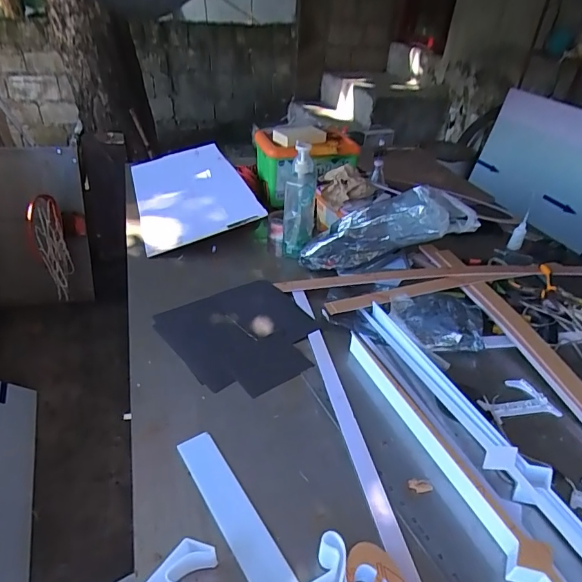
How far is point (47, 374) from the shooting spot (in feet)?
6.17

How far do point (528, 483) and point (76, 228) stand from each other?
243.8cm

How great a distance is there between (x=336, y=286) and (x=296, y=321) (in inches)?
6.13

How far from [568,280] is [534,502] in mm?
662

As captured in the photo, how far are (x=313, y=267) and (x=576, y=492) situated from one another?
69.2cm

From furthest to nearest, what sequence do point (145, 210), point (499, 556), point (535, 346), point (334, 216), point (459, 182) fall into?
1. point (459, 182)
2. point (145, 210)
3. point (334, 216)
4. point (535, 346)
5. point (499, 556)

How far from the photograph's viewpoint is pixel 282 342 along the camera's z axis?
897 millimetres

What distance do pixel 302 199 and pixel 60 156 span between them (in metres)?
1.91

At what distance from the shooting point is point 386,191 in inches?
48.42

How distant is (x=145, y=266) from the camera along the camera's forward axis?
1138 millimetres

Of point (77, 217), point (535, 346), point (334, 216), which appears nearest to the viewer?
point (535, 346)

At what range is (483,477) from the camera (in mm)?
661

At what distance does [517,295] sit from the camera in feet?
3.48

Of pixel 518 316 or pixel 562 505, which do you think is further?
pixel 518 316

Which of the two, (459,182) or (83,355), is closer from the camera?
(459,182)

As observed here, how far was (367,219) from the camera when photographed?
42.65 inches

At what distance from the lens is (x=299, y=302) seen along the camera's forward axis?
1.03 meters

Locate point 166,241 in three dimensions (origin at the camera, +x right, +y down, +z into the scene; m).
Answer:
(-0.348, -0.138, 1.224)

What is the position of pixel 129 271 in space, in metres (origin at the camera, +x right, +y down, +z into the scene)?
(-0.414, -0.050, 1.125)

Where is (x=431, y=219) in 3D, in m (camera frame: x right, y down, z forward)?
(0.313, -0.160, 0.976)

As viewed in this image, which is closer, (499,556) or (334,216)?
(499,556)

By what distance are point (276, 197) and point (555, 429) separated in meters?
0.98

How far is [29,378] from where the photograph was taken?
5.994 feet
